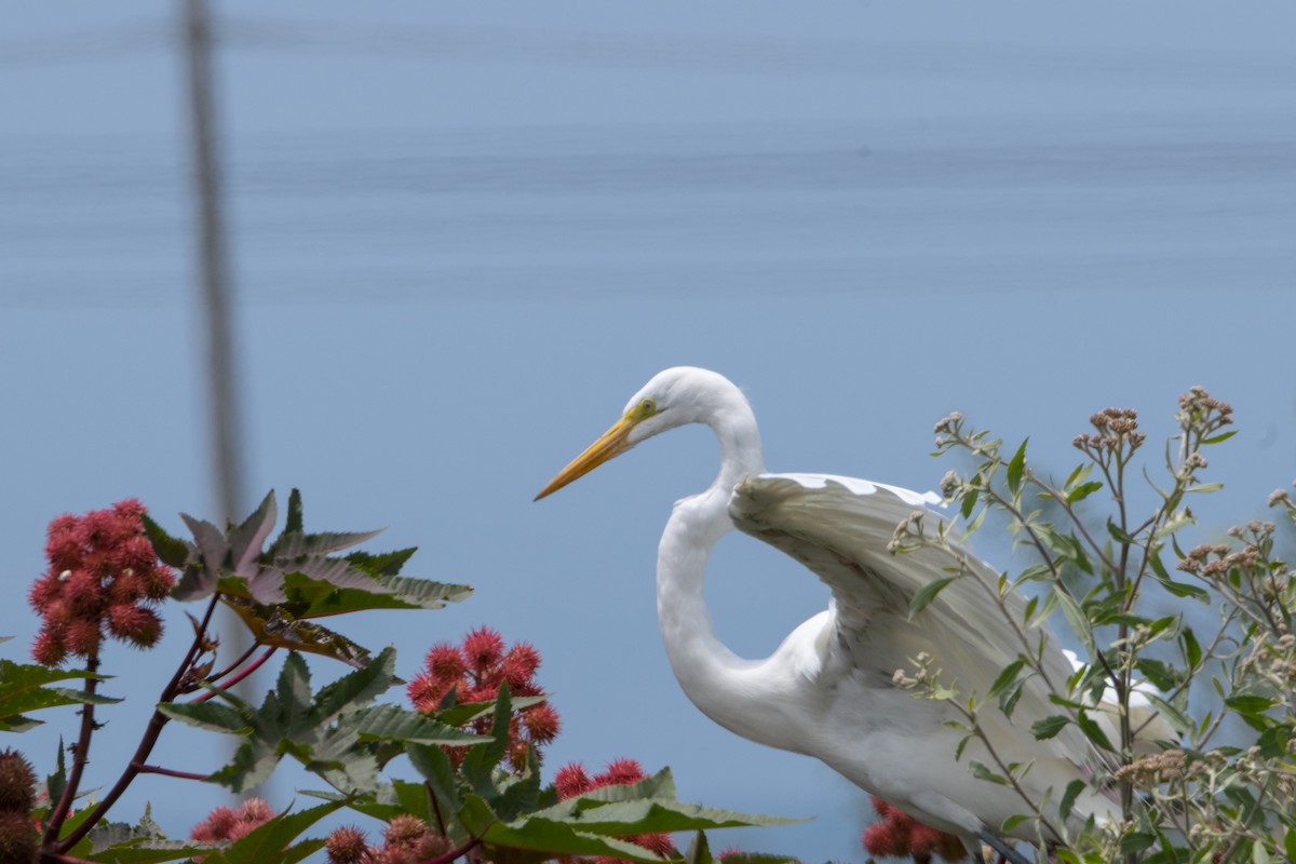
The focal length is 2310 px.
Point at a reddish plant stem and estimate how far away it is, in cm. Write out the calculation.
Location: (144, 741)
Edge pixels: (64, 852), (219, 596)
Size in the image = √((219 - 64)² + (852 - 596)²) = 299 px
Physical size ≈ 25.5 cm
Depth = focal length · physical size / size in the image = 2310 · 25.5 / 299 = 197.0 cm
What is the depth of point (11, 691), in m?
2.011
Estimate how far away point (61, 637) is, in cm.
207.3
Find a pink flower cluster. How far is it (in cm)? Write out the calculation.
Location: (98, 584)
Edge pixels: (57, 664), (137, 501)
Size in the image = √((137 - 57)² + (664 - 501)²) = 182 px
Physical size ≈ 16.3 cm
Depth = focal length · physical size / size in the image = 2310 · 16.3 / 182 = 206.9 cm
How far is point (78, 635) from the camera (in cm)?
205.9
